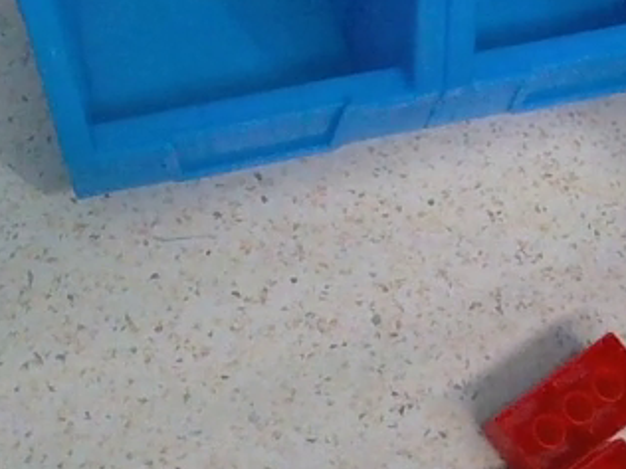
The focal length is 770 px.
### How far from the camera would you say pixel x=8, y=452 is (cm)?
29.3cm

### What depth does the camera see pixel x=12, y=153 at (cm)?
34.3cm

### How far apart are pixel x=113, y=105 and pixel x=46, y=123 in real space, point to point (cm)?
3.2cm

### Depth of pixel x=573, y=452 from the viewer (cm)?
30.2cm

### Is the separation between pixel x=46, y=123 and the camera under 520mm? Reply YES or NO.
YES

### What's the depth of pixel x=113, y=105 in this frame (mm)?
357mm

